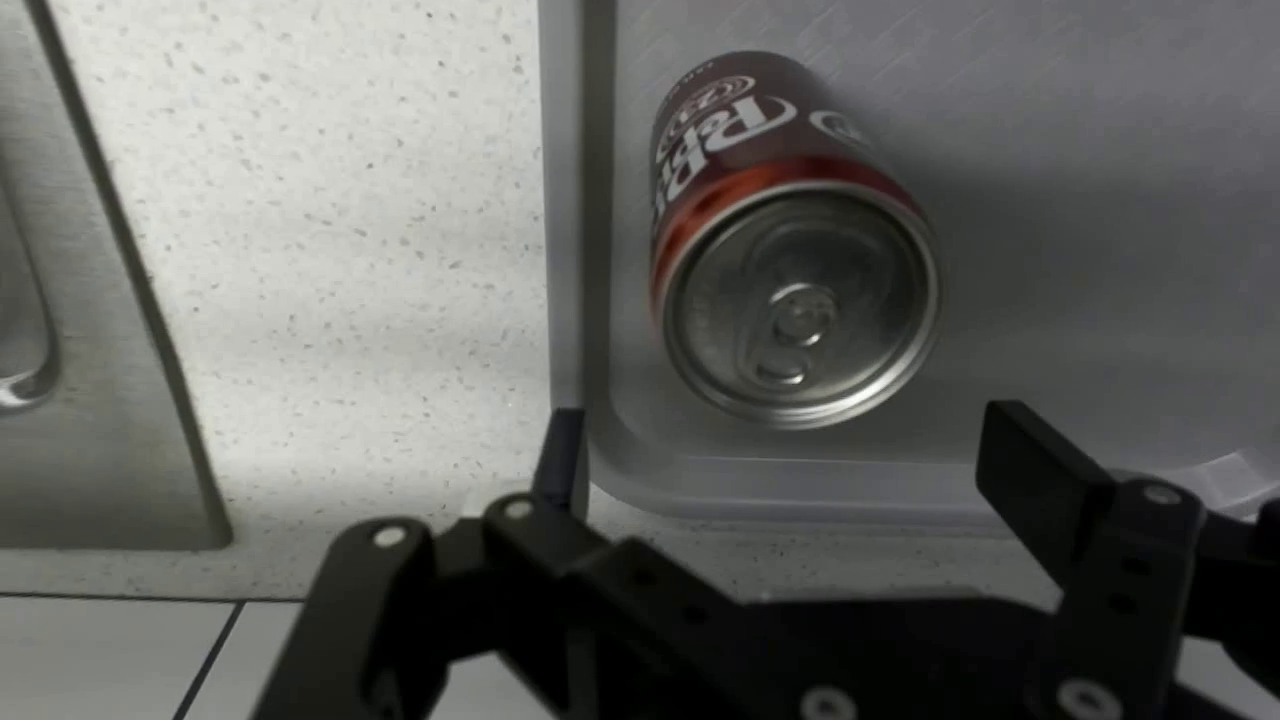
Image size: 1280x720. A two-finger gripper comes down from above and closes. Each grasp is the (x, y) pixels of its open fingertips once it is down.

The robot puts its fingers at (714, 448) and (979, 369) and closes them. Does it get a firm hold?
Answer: No

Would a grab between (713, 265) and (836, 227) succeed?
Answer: No

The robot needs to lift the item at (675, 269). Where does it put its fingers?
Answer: [[615, 305], [950, 180]]

